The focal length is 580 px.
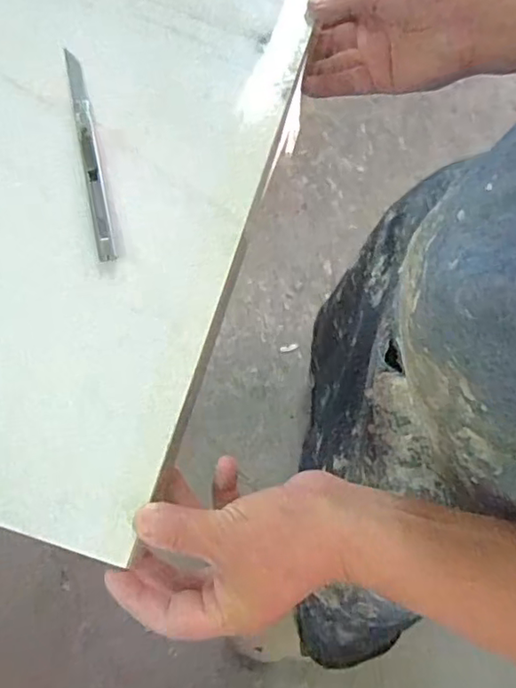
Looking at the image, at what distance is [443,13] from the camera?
40.7 centimetres

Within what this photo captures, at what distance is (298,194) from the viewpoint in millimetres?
1408

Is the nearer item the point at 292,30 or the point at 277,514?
the point at 277,514

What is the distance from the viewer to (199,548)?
334 millimetres

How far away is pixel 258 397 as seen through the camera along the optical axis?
1276mm

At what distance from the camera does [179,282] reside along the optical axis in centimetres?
39.0

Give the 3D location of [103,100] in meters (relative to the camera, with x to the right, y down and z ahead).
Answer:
(-0.111, -0.175, 0.417)

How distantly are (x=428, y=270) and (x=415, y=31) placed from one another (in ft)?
0.684

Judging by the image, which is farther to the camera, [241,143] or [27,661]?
[27,661]

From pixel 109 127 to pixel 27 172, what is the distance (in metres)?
0.066

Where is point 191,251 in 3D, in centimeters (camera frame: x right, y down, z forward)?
(-4.5, -6.3, 39.4)

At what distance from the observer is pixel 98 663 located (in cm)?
113.1

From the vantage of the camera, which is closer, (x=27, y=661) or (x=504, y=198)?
(x=504, y=198)

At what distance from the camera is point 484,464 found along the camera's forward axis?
36.5 cm

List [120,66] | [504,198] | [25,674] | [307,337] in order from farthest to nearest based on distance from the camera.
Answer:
[307,337], [25,674], [120,66], [504,198]

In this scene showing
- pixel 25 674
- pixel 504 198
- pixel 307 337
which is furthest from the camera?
pixel 307 337

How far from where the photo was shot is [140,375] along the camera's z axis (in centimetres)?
37.1

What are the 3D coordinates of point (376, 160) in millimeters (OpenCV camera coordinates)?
(292, -453, 1446)

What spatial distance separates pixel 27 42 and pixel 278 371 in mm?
939

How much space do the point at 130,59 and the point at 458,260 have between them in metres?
0.293

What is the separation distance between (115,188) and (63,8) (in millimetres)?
158

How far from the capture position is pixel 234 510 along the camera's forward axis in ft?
1.066

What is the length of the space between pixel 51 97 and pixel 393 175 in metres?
1.176
